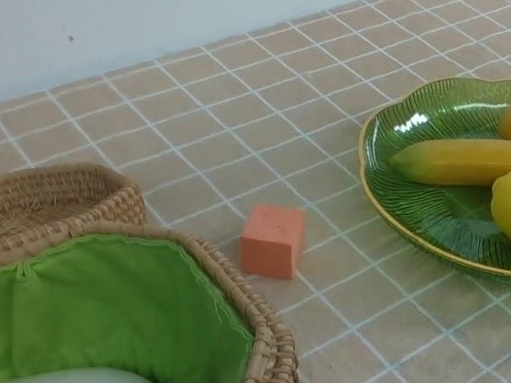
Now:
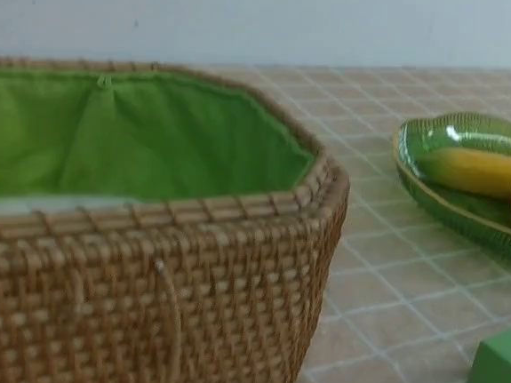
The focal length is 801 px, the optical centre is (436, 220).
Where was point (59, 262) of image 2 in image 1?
out of view
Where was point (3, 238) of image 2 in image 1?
out of view
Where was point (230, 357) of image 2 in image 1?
out of view
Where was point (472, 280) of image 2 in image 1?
[457, 314]
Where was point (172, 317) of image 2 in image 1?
out of view
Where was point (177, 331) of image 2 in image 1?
out of view
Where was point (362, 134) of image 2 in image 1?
[330, 122]
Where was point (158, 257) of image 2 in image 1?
out of view
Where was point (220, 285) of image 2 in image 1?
out of view
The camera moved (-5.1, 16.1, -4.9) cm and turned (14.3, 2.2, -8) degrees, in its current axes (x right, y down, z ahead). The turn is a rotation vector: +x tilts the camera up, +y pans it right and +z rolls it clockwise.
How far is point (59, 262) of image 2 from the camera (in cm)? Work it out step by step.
In image 1: out of view, so can't triangulate
Depth by eye ≈ 27.7 cm
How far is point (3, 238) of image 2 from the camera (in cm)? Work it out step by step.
In image 1: out of view, so can't triangulate
Depth by eye ≈ 27.1 cm
